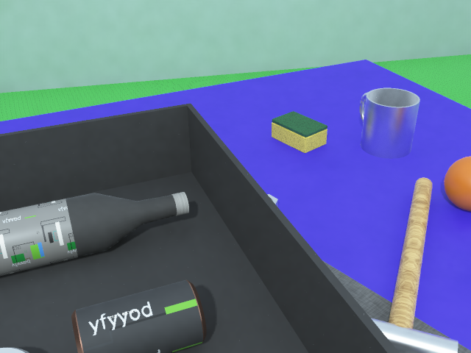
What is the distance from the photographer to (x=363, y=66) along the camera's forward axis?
1.303 metres

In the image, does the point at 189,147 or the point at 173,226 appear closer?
the point at 173,226

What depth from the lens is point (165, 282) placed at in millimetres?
628

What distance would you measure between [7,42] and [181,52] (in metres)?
1.074

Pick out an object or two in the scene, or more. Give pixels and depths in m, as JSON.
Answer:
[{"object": "sponge", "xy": [299, 132], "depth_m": 0.902}, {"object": "can", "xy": [143, 322], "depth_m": 0.493}]

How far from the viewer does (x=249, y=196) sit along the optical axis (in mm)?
607

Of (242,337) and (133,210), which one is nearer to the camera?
(242,337)

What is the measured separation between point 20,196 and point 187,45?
9.252 feet

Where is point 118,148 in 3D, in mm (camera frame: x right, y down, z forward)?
(-177, -43, 786)

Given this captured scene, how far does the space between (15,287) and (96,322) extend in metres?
0.192

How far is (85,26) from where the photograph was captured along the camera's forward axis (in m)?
3.252

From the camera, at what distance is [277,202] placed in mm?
754

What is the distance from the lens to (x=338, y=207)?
76.7 centimetres

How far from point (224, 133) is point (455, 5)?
10.865 ft

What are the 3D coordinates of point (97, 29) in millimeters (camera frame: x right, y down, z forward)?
(-869, -929, 3274)

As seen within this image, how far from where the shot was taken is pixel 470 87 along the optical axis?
3.310 metres

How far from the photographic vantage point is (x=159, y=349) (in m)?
0.501

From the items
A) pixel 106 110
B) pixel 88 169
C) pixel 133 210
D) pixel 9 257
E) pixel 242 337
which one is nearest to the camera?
pixel 242 337
